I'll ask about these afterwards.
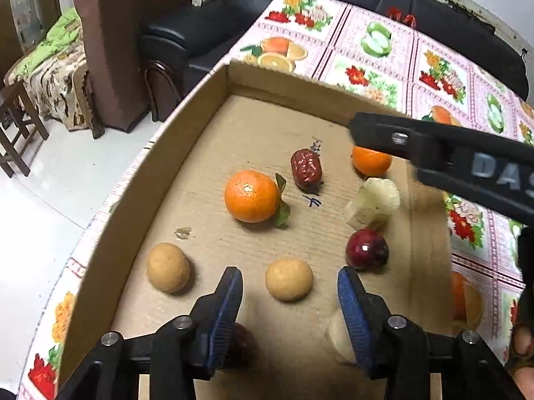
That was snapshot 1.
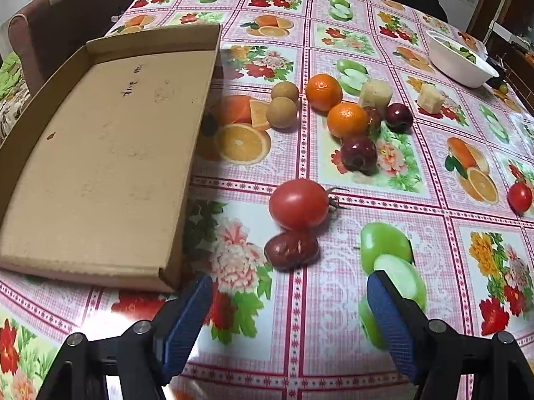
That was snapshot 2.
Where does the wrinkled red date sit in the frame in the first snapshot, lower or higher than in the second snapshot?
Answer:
Higher.
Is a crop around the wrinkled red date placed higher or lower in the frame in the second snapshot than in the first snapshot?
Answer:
Lower.
